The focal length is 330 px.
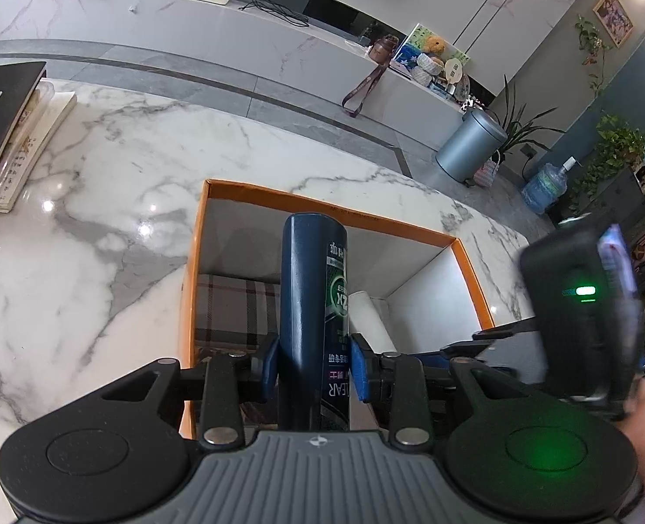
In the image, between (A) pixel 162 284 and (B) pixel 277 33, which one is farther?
(B) pixel 277 33

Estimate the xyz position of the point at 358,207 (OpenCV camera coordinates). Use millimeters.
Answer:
(47, -71, 419)

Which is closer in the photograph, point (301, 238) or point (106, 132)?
point (301, 238)

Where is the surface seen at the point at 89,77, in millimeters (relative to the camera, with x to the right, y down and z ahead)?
(-933, -747, 895)

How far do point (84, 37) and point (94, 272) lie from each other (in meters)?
1.68

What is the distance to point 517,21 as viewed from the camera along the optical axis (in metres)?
1.24

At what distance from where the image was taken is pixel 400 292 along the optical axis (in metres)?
0.32

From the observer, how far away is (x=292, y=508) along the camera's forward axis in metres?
0.04

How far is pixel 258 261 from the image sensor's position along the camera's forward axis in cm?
24.5

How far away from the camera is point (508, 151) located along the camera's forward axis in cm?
207.7

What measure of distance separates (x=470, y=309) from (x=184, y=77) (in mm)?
1391

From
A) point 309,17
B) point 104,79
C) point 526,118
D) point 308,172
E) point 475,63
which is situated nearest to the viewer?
point 308,172

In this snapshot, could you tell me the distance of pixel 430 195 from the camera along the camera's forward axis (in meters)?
0.54

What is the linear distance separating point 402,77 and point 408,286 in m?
1.49

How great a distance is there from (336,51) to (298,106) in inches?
13.31

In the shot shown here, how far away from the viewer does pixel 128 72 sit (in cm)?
100.1

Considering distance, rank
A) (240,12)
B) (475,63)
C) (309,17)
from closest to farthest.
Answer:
(240,12), (309,17), (475,63)

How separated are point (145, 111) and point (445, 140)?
175.5 cm

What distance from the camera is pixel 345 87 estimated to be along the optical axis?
1.45 meters

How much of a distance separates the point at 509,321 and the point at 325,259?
43.7cm

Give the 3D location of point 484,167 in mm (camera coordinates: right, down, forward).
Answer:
(969, -563, 1723)

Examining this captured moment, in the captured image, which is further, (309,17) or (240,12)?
(309,17)

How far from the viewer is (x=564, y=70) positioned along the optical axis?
4.741ft
